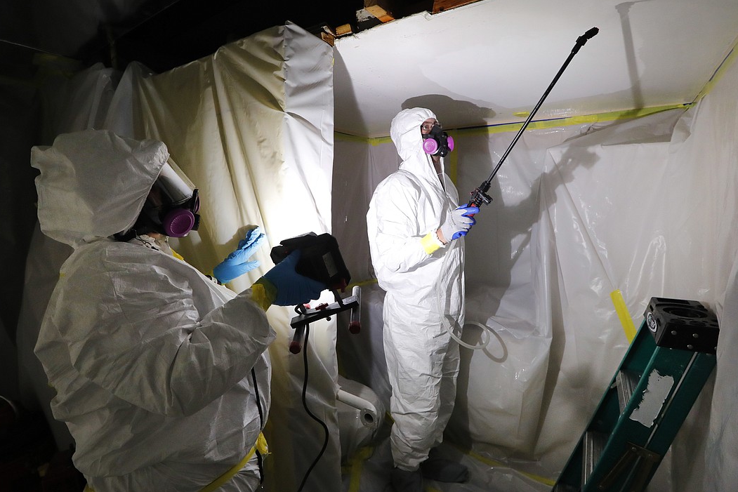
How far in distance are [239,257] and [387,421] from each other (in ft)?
4.70

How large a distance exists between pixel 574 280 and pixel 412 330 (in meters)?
0.80

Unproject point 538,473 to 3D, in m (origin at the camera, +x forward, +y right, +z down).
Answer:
(1.66, 0.83, 1.11)

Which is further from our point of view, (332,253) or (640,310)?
(640,310)

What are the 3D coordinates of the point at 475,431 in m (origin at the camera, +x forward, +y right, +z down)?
(1.75, 0.56, 0.96)

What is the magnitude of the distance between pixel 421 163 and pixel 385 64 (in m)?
0.44

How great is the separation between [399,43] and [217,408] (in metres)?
1.21

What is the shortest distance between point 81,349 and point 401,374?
3.80 ft

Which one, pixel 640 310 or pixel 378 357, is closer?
pixel 640 310

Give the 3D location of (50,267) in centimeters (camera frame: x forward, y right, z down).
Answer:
(130, -125, 8)

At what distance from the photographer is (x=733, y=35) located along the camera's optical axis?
0.90 metres

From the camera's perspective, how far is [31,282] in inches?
52.0

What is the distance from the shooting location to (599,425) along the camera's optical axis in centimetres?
116

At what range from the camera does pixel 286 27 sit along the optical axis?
996 mm

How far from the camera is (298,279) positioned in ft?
2.88

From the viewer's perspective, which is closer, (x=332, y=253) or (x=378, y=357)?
(x=332, y=253)

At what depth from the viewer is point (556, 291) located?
1623 millimetres

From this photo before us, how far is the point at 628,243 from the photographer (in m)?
1.38

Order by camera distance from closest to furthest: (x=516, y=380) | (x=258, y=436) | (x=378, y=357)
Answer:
1. (x=258, y=436)
2. (x=516, y=380)
3. (x=378, y=357)

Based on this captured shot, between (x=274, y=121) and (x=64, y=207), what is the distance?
591 millimetres

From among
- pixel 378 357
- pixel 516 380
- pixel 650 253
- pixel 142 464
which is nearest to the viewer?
pixel 142 464

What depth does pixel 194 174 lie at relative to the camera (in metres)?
1.19

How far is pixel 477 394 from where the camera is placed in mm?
1693
